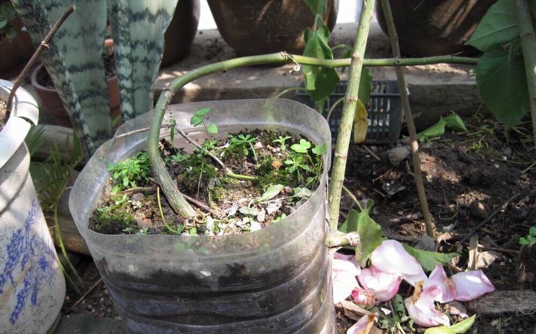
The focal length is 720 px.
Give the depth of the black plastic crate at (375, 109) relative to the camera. Approximately 33.7 in.
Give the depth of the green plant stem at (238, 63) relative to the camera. Approximately 21.5 in.
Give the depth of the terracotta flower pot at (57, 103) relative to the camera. Approximately 36.6 in.
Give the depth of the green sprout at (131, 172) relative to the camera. Approximately 21.6 in.
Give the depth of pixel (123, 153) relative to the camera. Approximately 22.3 in.
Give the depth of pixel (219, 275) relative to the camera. Approximately 19.3 in.
